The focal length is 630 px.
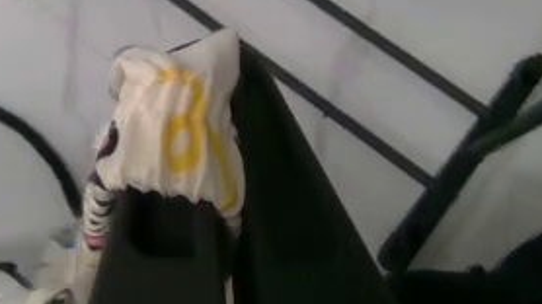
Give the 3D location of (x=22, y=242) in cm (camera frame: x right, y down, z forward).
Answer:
(-36.6, 13.7, 90.3)

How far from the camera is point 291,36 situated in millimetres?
1033

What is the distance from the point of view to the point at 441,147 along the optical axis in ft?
3.341

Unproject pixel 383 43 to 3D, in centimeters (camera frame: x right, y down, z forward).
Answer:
(17.4, -17.4, 104.6)

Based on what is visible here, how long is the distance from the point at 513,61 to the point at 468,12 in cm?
10.3

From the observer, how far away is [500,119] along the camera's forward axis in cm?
100.9

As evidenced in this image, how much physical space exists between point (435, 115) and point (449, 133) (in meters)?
0.033

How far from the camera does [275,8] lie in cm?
104.2

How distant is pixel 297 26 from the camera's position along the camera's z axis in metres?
1.038

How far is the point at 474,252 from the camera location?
3.242ft

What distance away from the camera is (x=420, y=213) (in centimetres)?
96.4

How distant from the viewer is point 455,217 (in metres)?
0.998

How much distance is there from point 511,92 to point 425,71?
0.411 ft

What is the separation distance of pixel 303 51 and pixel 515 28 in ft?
1.133

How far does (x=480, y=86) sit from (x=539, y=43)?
0.127 meters

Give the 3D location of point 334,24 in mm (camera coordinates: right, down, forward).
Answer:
(99, -208, 1046)

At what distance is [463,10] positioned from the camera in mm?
1080

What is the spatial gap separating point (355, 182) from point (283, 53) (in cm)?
22.8
